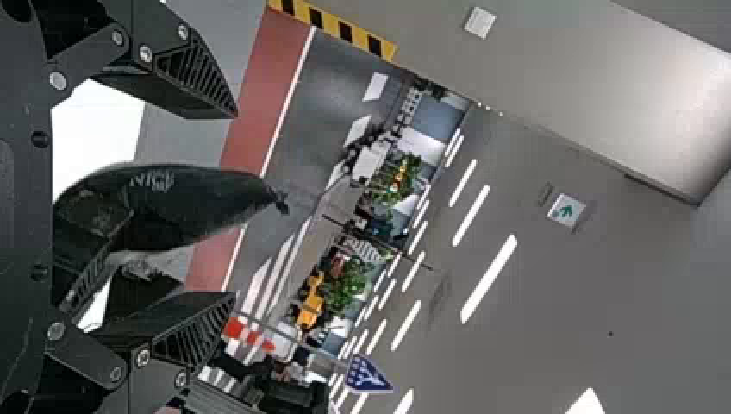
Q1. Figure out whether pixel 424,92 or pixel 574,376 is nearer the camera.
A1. pixel 574,376

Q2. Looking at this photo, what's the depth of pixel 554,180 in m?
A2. 4.02

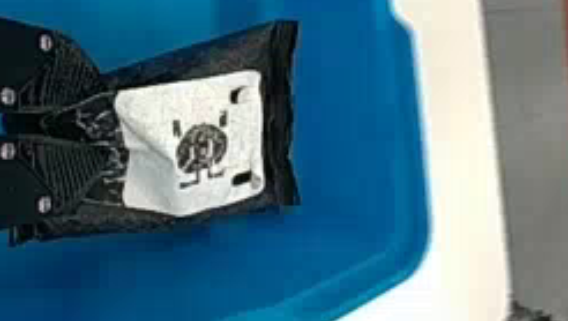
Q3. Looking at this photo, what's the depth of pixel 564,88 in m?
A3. 2.02

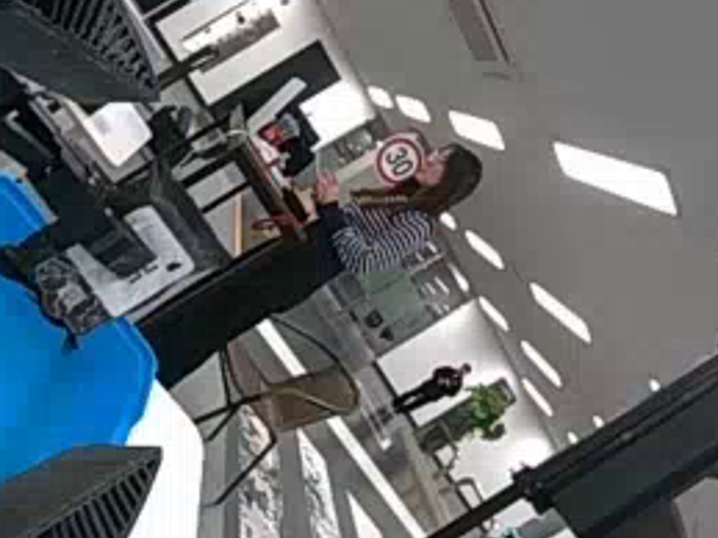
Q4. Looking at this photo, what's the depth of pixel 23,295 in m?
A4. 0.59

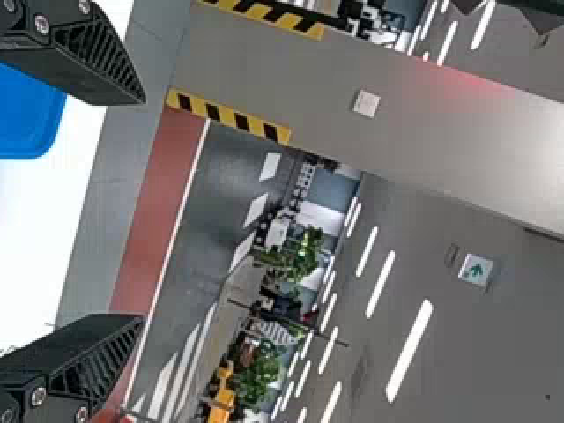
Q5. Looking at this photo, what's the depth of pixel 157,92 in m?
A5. 2.19

